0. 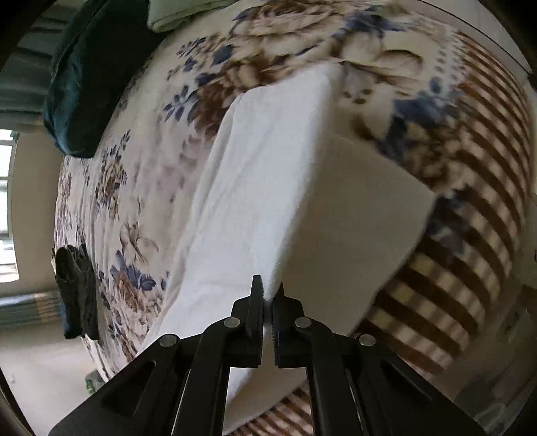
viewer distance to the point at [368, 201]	11.6 cm.
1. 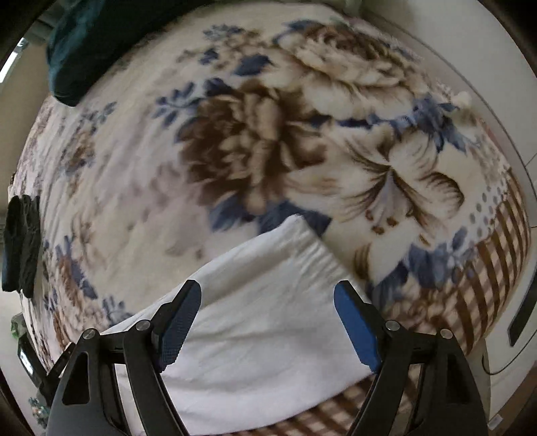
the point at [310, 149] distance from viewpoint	18.4 cm.
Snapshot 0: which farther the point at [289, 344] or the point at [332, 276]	The point at [332, 276].
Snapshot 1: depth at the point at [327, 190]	18.1 cm.
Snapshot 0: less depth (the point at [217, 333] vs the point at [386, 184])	The point at [217, 333].
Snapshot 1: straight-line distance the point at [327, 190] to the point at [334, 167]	2.4 cm.
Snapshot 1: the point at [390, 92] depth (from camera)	16.0 cm.
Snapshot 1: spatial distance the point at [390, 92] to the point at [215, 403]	41.0 cm.
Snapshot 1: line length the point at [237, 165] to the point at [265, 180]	3.3 cm.
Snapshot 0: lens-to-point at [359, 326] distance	13.3 cm.
